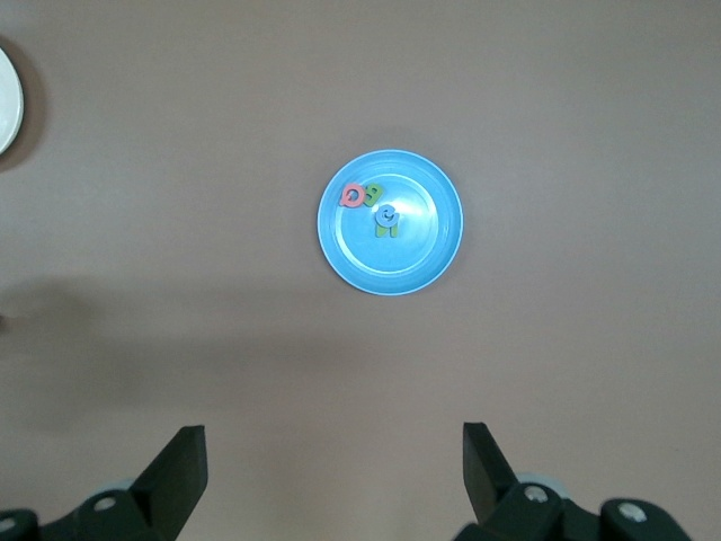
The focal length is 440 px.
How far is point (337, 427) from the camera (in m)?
0.642
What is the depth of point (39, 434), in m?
0.655
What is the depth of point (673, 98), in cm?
59.1
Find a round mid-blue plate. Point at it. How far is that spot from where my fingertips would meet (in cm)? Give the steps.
Where the fingertips would meet: pixel (334, 431), depth ≈ 16.4 cm
Round mid-blue plate: pixel (389, 213), depth ≈ 60.6 cm
Forward = object depth - fingertip depth = 60.6 - 16.4 = 44.2 cm
Right of the fingertips ≈ 4.7 cm
Down from the fingertips ≈ -14.1 cm
Distance = √(forward² + right² + down²) = √(44.2² + 4.7² + (-14.1)²) = 46.6 cm
